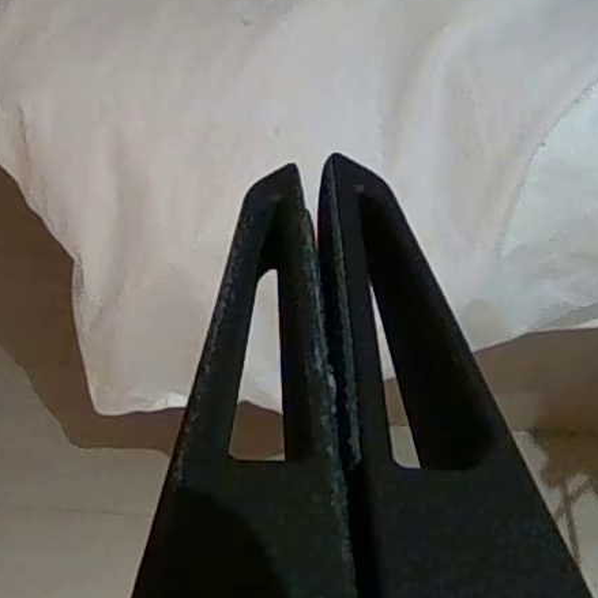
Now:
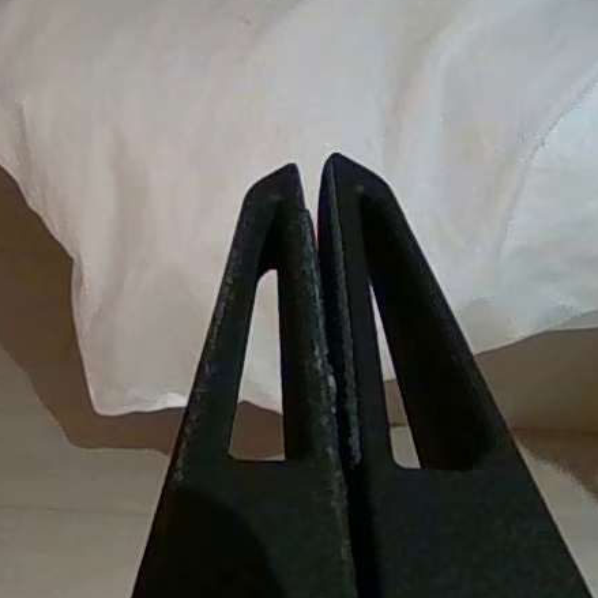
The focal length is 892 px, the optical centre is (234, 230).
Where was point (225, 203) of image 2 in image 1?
[225, 203]
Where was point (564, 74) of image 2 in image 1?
[564, 73]
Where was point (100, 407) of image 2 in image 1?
[100, 407]
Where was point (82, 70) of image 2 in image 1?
[82, 70]
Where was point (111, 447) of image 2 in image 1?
[111, 447]
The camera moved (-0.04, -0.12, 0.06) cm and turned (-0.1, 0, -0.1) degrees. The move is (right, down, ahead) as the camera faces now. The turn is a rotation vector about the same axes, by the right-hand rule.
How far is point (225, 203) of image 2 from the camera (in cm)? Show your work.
Match in image 1: (225, 203)
Lens distortion: small
Without the rotation = (225, 203) rotated by (0.1, 0, 0.1) degrees = (225, 201)
Disparity in y = 201 - 203 = -2 px, too small to triangulate
Depth by eye ≈ 64.5 cm
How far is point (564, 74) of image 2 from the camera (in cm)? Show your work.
Match in image 1: (564, 73)
Lens distortion: small
Without the rotation = (564, 73) rotated by (0.1, 0, 0.1) degrees = (564, 72)
Disparity in y = 72 - 74 = -2 px, too small to triangulate
Depth by eye ≈ 58.0 cm
